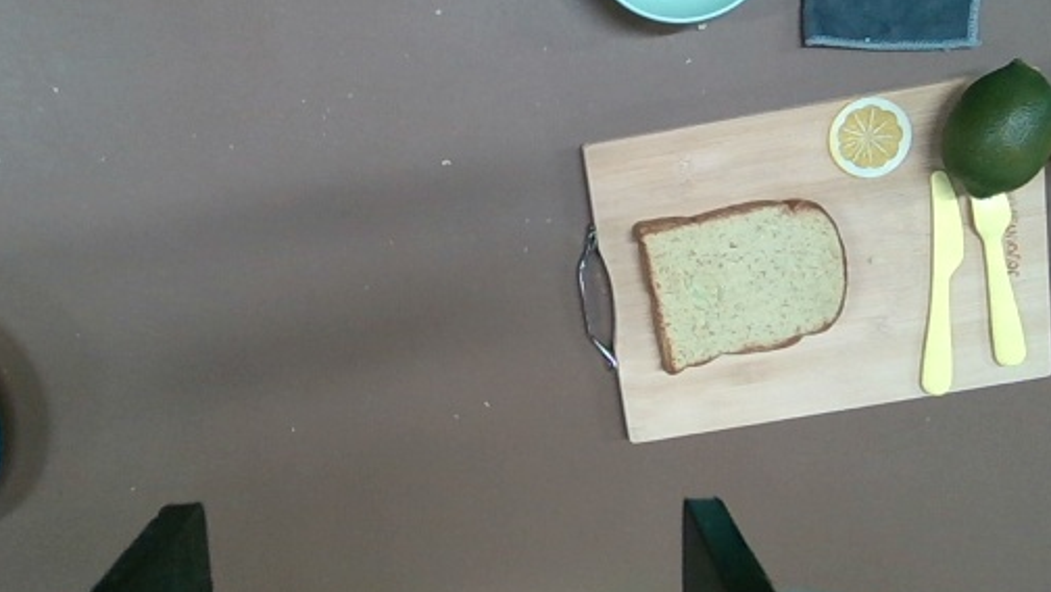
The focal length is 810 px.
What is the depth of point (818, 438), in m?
0.635
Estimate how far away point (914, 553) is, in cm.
65.6
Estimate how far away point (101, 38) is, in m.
0.579
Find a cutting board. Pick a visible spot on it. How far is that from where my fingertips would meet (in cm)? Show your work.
Where the fingertips would meet: pixel (447, 513), depth ≈ 16.4 cm
Cutting board: pixel (772, 155), depth ≈ 58.6 cm
Ahead = object depth - fingertip depth = 58.6 - 16.4 = 42.2 cm
Right of the fingertips ≈ 20.9 cm
Down from the fingertips ≈ -10.7 cm
Total distance = sqrt(ahead^2 + right^2 + down^2) = sqrt(42.2^2 + 20.9^2 + (-10.7)^2) = 48.3 cm
